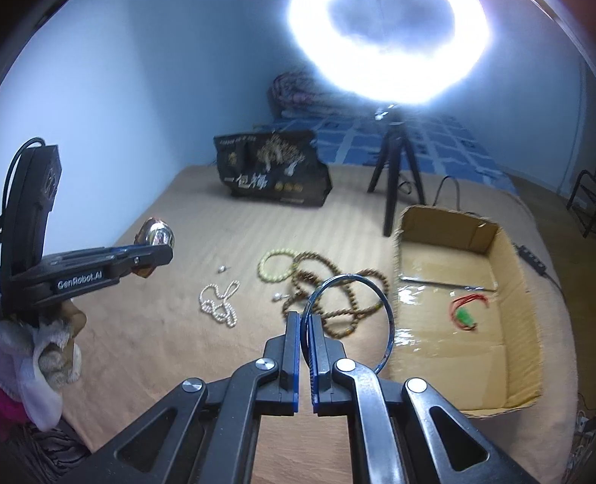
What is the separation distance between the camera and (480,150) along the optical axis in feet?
2.16

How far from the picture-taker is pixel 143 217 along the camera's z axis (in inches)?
20.44

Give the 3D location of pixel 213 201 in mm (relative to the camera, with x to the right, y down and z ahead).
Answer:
(-195, -96, 510)

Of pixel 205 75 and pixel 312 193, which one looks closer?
pixel 312 193

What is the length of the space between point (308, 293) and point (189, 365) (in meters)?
0.18

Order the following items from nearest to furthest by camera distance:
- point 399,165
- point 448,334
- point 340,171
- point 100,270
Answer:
point 100,270 < point 448,334 < point 399,165 < point 340,171

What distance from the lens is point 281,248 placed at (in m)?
0.36

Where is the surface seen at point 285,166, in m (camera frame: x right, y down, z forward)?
(-0.023, -0.138, 0.409)

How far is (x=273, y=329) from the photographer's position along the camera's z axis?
26.2 cm

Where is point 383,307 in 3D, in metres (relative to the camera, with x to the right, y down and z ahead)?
(0.103, 0.078, 0.259)

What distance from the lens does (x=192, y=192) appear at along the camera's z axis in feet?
1.85

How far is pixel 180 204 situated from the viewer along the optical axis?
528 mm

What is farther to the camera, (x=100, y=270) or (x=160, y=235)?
(x=160, y=235)

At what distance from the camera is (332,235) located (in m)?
0.37

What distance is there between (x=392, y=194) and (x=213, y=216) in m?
0.35

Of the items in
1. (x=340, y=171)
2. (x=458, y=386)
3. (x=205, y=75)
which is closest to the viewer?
(x=458, y=386)

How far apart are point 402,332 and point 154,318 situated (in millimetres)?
342

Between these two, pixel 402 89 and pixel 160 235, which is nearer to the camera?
pixel 160 235

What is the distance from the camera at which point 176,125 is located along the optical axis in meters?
0.59

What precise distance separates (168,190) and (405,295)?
2.153ft

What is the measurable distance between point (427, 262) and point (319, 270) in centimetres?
15.5

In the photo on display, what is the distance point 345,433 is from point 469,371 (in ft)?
0.48

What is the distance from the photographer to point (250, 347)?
0.25m
